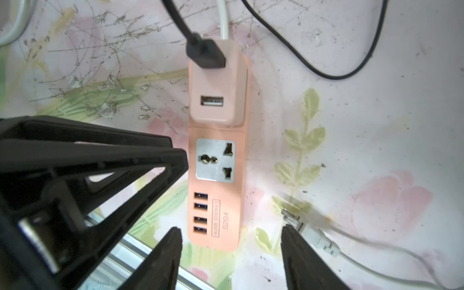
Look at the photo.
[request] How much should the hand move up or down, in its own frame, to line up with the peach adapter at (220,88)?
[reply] 2.9 in up
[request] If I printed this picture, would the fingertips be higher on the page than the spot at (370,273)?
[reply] yes
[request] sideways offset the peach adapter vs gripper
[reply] 0.2 in left
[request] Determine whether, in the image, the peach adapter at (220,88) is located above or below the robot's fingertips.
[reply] above
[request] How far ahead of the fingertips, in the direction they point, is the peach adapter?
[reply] 0.9 in
